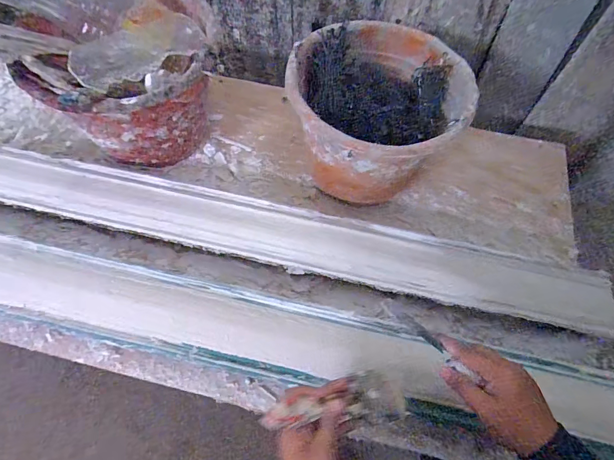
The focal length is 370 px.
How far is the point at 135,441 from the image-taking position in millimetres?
1195

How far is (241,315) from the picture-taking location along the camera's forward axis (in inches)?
19.79

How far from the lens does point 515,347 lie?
21.28 inches

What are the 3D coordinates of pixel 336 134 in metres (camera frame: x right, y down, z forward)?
(0.039, -0.129, 0.494)

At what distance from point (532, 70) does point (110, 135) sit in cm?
85.5

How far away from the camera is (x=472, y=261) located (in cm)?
55.2

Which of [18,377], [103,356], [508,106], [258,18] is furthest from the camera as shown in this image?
[18,377]

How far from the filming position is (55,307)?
1.612ft

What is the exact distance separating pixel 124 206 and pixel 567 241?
29.39 inches

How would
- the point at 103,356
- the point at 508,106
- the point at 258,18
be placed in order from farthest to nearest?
the point at 258,18
the point at 508,106
the point at 103,356

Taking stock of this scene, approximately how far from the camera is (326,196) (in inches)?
26.57

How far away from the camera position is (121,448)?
3.879 ft

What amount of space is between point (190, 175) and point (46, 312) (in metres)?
0.302

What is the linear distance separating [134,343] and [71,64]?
1.191ft

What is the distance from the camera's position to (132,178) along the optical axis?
0.602 metres

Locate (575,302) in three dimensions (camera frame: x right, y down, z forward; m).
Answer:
(0.384, 0.104, 0.523)

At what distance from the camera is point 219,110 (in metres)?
0.732

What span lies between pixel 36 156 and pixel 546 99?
3.416 feet

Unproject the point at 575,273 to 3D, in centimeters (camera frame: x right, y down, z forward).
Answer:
(39.6, 6.4, 54.0)

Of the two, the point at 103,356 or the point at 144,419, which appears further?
the point at 144,419

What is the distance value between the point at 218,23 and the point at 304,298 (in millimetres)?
992

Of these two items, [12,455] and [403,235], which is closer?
[403,235]

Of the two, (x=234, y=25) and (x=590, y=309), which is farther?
(x=234, y=25)
